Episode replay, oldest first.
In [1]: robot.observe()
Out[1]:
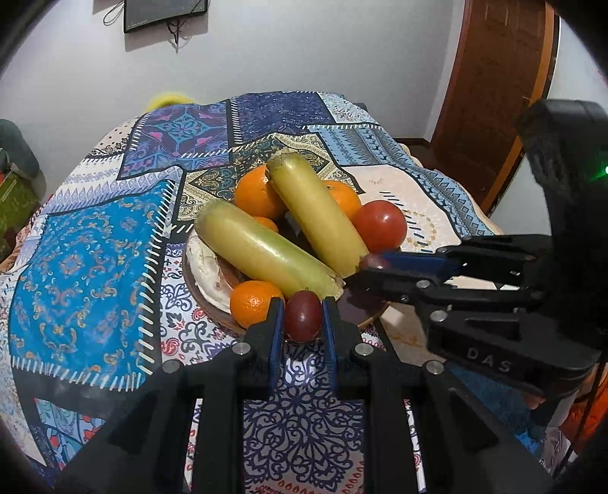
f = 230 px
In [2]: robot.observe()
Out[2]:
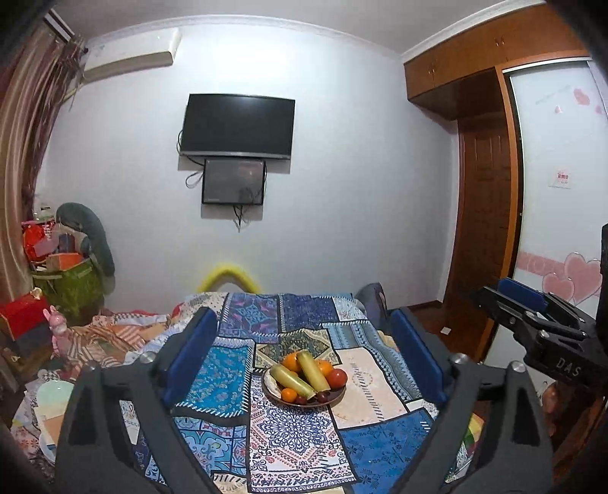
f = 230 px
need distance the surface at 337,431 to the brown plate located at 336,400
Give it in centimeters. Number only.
9.1
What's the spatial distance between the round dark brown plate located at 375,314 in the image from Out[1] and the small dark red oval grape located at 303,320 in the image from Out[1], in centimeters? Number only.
6.3
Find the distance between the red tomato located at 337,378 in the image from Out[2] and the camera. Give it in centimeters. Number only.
45.5
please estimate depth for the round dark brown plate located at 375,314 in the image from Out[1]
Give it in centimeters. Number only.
14.8
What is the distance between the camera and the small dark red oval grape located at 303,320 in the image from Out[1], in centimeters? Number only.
10.9
